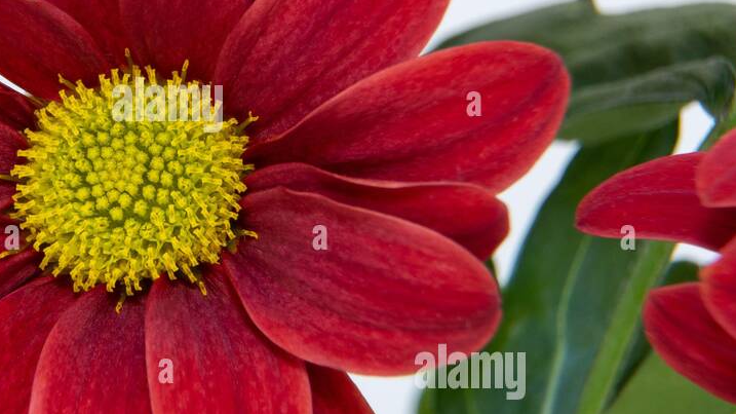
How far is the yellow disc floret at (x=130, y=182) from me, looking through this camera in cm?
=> 18.5 centimetres.
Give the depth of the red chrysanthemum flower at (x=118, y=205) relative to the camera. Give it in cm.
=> 18.5 centimetres.
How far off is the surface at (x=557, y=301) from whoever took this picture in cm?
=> 22.8 centimetres.
